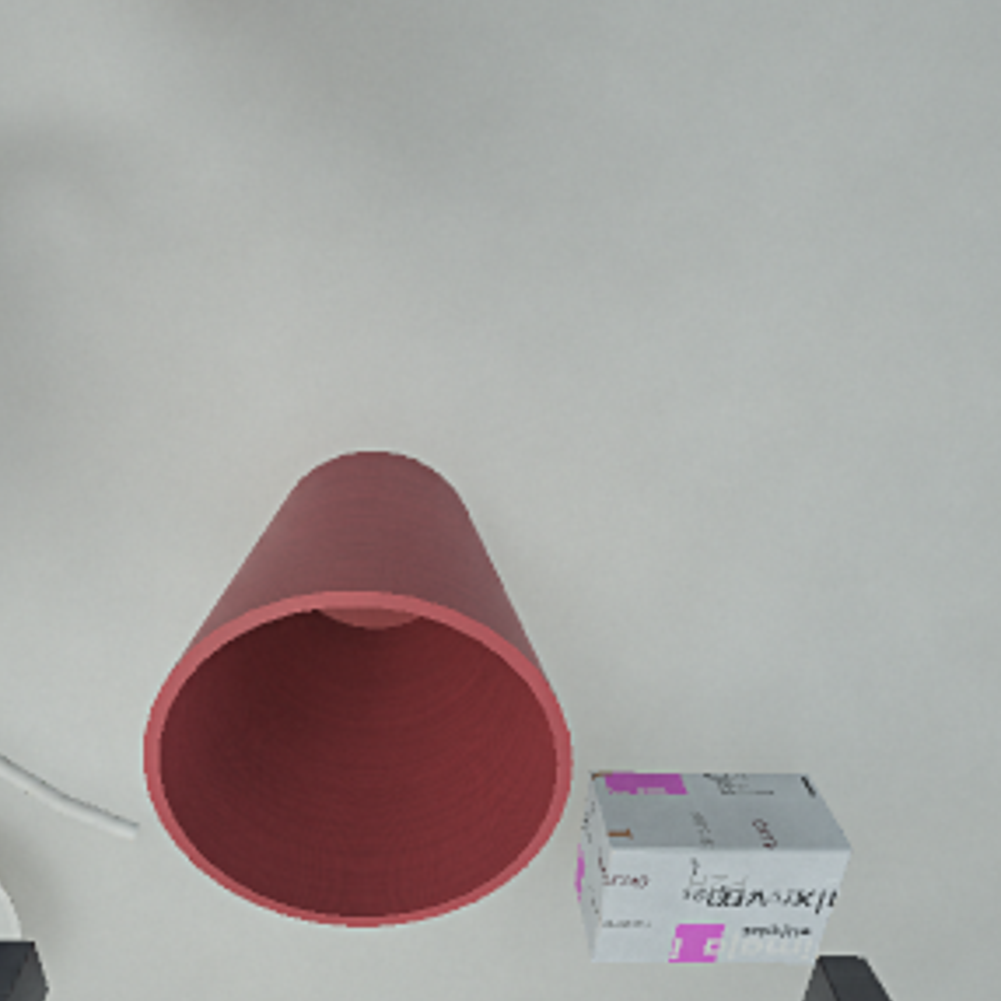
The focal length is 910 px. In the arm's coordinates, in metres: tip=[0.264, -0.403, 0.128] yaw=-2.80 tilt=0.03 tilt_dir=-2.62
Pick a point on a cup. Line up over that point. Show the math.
Cup: at (362, 712)
Where the gripper would land: (413, 529)
Error right in the picture ≈ -0.014 m
Error up in the picture ≈ -0.037 m
Picture right, in the arm's axes = (cos(yaw), sin(yaw)) = (cos(-2.80), sin(-2.80)) = (-0.942, -0.335)
Picture up, in the arm's axes = (-sin(yaw), cos(yaw)) = (0.335, -0.942)
Move = error right · picture right + error up · picture up = -0.014 · (-0.942, -0.335) + (-0.037) · (0.335, -0.942) = (0.001, 0.040) m
New position = tip + move = (0.264, -0.403) + (0.001, 0.040) = (0.265, -0.363) m
Length of the move = √(0.001² + 0.040²) = 0.040 m
Lined up already (within 0.02 m)? 0.040 ≥ 0.02, so no
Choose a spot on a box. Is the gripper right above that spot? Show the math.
Box: at (708, 866)
Where the gripper would land: (413, 529)
Error right in the picture ≈ 0.091 m
Error up in the picture ≈ -0.099 m
Picture right, in the arm's axes = (cos(yaw), sin(yaw)) = (cos(-2.80), sin(-2.80)) = (-0.942, -0.335)
Picture up, in the arm's axes = (-sin(yaw), cos(yaw)) = (0.335, -0.942)
Move = error right · picture right + error up · picture up = 0.091 · (-0.942, -0.335) + (-0.099) · (0.335, -0.942) = (-0.119, 0.063) m
New position = tip + move = (0.264, -0.403) + (-0.119, 0.063) = (0.145, -0.340) m
Length of the move = √((-0.119)² + 0.063²) = 0.135 m
Lined up (within 0.02 m)? 0.135 ≥ 0.02, so no
